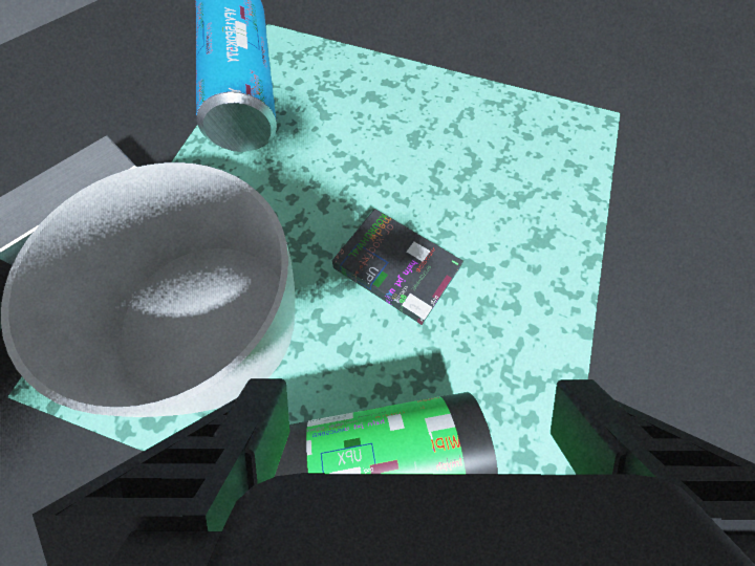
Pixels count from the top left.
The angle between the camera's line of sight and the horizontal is 66°.
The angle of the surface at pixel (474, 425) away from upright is 73°.
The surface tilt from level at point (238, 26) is 24°.
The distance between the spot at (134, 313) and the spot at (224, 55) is 18.1 centimeters.
